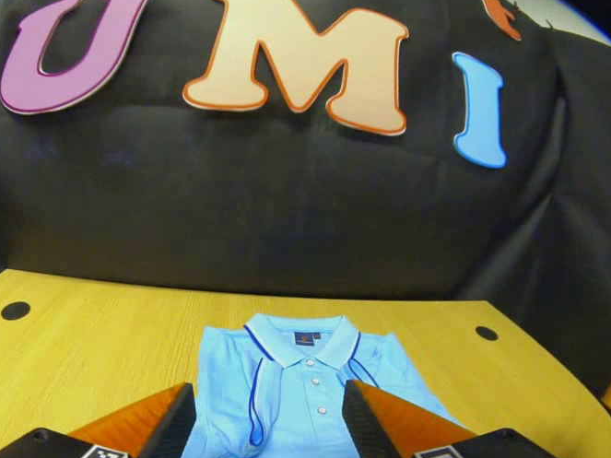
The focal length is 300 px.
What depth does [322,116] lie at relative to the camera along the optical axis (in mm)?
393

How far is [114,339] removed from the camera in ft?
0.919

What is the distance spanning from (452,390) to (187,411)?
1.061 ft

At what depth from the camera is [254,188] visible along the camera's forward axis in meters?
0.406

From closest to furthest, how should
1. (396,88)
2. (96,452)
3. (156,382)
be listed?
(96,452) → (156,382) → (396,88)

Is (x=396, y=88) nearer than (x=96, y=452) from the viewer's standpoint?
No

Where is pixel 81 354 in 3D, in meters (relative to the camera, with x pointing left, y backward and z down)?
(0.256, -0.236, 0.156)

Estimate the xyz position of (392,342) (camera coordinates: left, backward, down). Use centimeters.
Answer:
(-12.0, -35.6, 16.7)

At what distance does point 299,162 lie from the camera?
1.339 feet

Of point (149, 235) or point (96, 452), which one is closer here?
point (96, 452)

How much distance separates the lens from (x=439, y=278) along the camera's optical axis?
55.4cm

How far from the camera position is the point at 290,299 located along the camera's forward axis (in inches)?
18.54

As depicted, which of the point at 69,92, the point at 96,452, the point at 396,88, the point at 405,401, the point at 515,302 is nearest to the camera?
the point at 96,452

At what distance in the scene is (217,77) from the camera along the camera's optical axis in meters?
0.338

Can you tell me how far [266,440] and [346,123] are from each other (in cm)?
44.4

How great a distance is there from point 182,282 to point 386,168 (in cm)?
38.2

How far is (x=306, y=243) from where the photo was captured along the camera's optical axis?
0.457 metres

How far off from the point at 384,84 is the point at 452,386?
1.609 feet

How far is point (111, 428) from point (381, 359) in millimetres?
324

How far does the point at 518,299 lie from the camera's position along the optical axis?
26.66 inches

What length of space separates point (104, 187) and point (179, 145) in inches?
5.05

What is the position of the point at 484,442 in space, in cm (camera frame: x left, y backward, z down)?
(-6.4, -5.9, 7.6)
